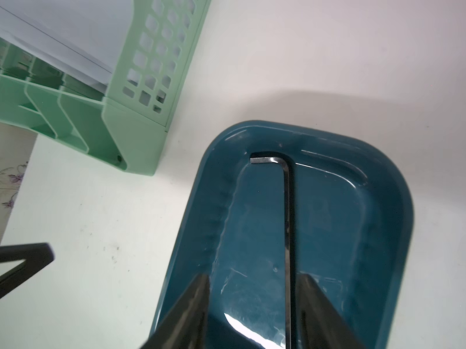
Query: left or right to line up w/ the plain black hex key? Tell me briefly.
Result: Right!
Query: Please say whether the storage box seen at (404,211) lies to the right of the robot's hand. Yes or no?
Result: yes
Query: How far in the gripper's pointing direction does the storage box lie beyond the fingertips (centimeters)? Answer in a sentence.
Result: That'd be 4.2 cm.
